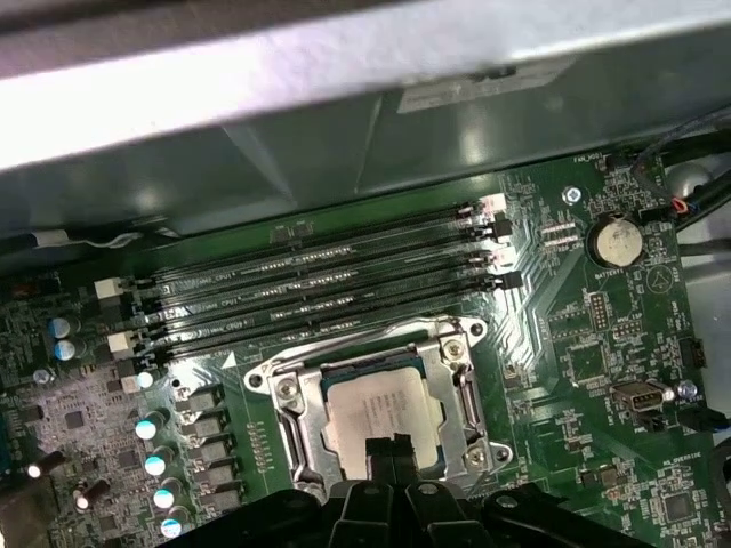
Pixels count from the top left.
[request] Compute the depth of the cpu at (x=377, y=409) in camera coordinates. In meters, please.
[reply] 0.182m.
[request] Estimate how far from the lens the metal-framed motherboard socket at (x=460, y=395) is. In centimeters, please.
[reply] 18.7cm.
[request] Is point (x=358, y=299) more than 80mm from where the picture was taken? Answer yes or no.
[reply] Yes.
